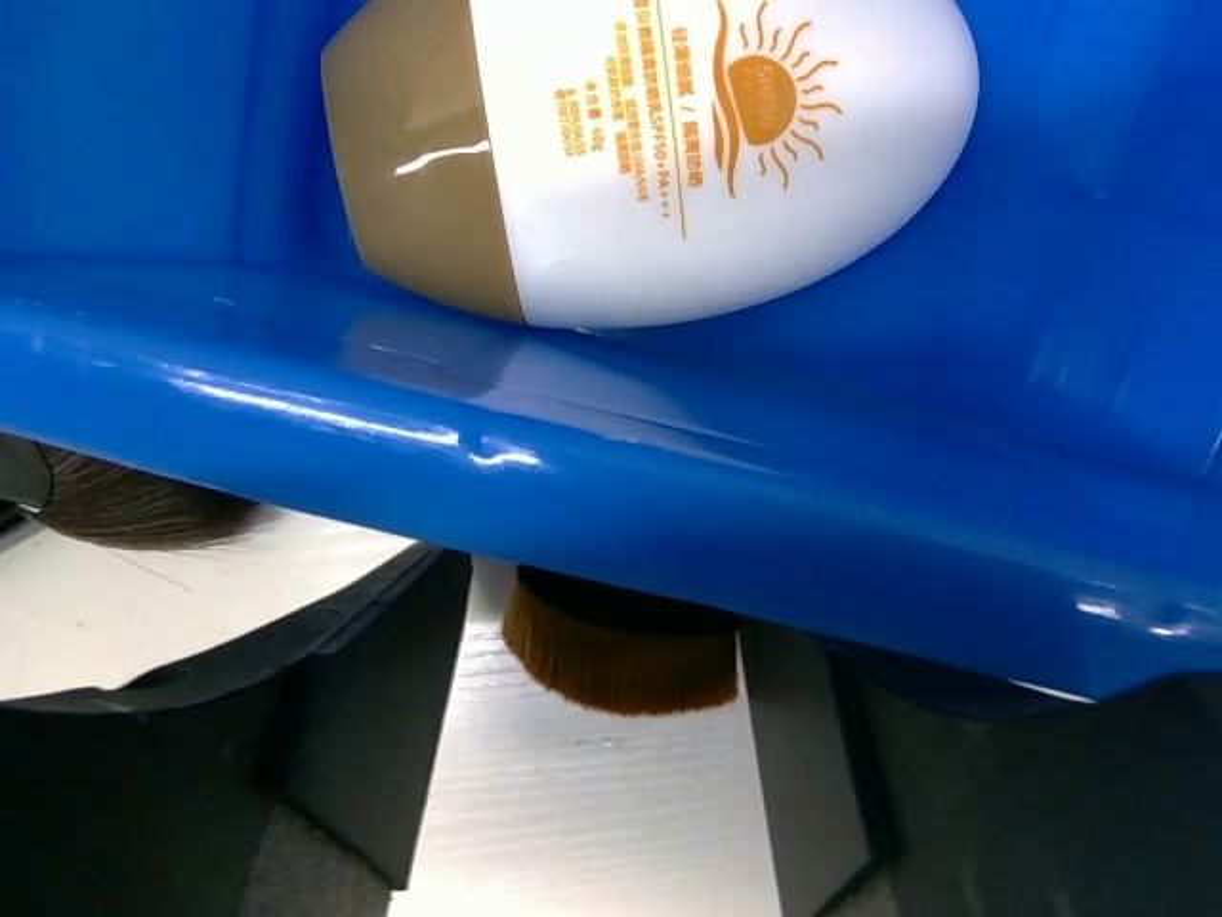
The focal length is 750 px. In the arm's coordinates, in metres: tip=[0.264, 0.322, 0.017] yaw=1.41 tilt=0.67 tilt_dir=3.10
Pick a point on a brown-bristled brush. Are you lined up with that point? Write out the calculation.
Brown-bristled brush: at (621, 660)
Where the gripper would land if lowered straight down: (598, 549)
Gap right in the image ≈ 0.007 m
Gap up in the image ≈ -0.013 m
Image right, in the arm's axes = (cos(yaw), sin(yaw)) = (cos(1.41), sin(1.41)) = (0.160, 0.987)
Image up, in the arm's axes = (-sin(yaw), cos(yaw)) = (-0.987, 0.160)
Move = gap right · image right + gap up · image up = 0.007 · (0.160, 0.987) + (-0.013) · (-0.987, 0.160) = (0.014, 0.005) m
New position = tip + move = (0.264, 0.322) + (0.014, 0.005) = (0.278, 0.327) m
Distance to move = √(0.014² + 0.005²) = 0.015 m
Lined up (within 0.02 m)? 0.015 < 0.02, so yes
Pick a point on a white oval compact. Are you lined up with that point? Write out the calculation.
White oval compact: at (650, 155)
Where the gripper would land if lowered straight down: (598, 549)
Gap right in the image ≈ 0.012 m
Gap up in the image ≈ 0.070 m
Image right, in the arm's axes = (cos(yaw), sin(yaw)) = (cos(1.41), sin(1.41)) = (0.160, 0.987)
Image up, in the arm's axes = (-sin(yaw), cos(yaw)) = (-0.987, 0.160)
Move = gap right · image right + gap up · image up = 0.012 · (0.160, 0.987) + 0.070 · (-0.987, 0.160) = (-0.067, 0.023) m
New position = tip + move = (0.264, 0.322) + (-0.067, 0.023) = (0.197, 0.345) m
Distance to move = √((-0.067)² + 0.023²) = 0.071 m
Lined up (within 0.02 m)? 0.071 ≥ 0.02, so no
